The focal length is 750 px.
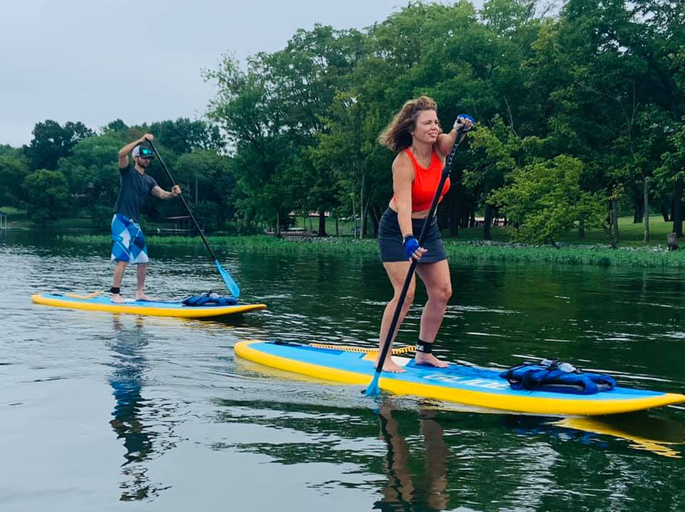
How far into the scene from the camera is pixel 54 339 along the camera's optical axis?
9.42 meters

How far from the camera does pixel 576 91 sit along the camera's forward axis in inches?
1665

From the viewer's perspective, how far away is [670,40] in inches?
1574

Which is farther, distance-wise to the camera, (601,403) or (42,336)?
(42,336)

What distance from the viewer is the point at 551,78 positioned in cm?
4459

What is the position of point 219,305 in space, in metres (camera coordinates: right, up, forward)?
(-1.99, -0.80, 12.19)

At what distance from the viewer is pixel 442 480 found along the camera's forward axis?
4.45 metres

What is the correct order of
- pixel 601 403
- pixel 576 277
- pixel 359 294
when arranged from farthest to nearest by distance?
pixel 576 277 → pixel 359 294 → pixel 601 403

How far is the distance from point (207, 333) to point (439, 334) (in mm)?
3282

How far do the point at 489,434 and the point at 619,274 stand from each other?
20.1 meters

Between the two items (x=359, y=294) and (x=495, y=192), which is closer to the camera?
(x=359, y=294)

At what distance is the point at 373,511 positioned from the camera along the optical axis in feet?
13.0

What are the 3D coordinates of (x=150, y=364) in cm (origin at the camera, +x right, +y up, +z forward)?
(-202, -114, 796)

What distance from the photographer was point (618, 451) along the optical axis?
5125 millimetres

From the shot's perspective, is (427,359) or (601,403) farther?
(427,359)

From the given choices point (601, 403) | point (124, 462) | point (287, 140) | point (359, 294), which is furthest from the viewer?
point (287, 140)

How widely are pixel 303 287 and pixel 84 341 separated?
9182 millimetres

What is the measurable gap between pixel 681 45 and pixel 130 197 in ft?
113

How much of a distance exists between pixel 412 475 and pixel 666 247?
36063mm

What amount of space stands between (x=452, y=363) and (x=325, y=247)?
37.7 m

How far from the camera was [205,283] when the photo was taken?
62.4ft

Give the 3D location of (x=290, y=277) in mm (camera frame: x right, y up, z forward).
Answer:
(-1515, -616, 22109)

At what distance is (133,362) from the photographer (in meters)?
8.02
